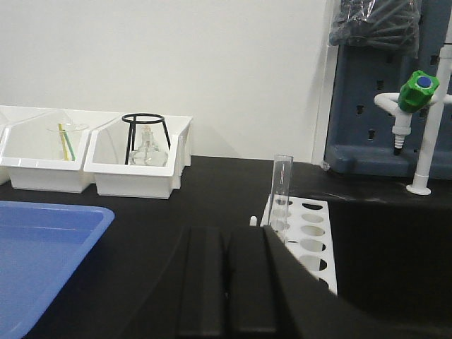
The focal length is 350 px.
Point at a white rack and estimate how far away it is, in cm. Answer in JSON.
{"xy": [307, 234], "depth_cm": 35.6}
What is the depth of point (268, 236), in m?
0.107
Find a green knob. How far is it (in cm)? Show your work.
Position in the image: (418, 87)
Edge pixels: (406, 112), (426, 73)
Span in the image = sqrt((426 - 406)^2 + (112 - 73)^2) = 44 px
True span: about 5.8 cm
Depth = focal length * true span / span in the image = 350 * 5.8 / 44 = 46.1 cm
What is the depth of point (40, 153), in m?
0.710
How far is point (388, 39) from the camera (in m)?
0.690
